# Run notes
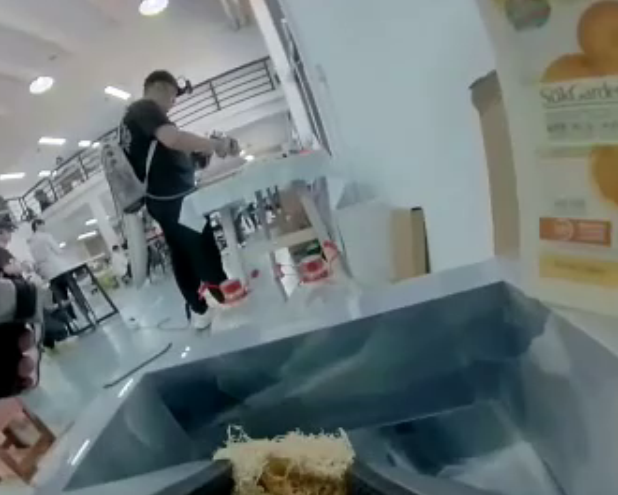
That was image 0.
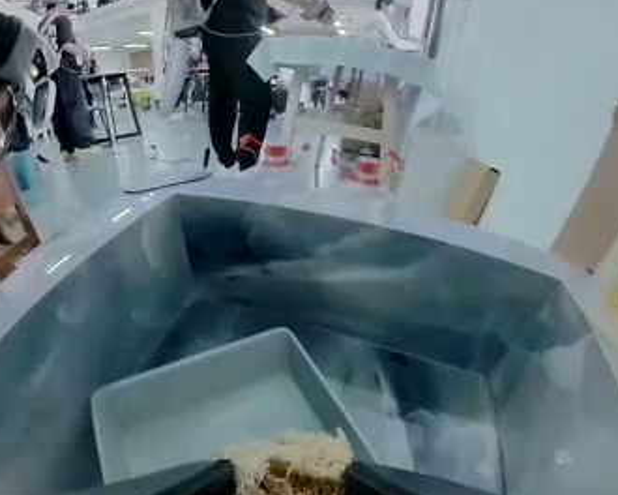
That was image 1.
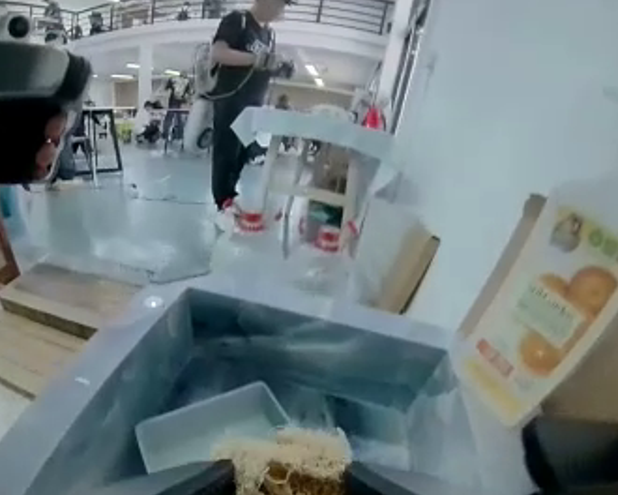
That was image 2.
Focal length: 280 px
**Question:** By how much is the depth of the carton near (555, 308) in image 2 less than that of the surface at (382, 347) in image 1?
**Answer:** 8.2cm

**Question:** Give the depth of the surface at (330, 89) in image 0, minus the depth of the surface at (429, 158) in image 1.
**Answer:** 63.4cm

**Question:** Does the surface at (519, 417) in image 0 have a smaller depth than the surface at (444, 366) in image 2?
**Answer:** yes

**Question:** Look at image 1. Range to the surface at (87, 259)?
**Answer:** 15.1cm

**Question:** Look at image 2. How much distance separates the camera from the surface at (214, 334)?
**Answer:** 35.4cm

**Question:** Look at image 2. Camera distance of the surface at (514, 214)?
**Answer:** 51.1cm

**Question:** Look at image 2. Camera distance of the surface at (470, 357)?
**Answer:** 25.0cm

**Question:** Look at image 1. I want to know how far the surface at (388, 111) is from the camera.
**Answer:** 106.0cm

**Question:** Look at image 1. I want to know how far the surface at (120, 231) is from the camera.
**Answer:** 17.8cm

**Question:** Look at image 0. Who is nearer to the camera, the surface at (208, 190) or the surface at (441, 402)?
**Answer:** the surface at (441, 402)

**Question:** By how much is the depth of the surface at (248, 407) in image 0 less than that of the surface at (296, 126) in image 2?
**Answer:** 89.4cm

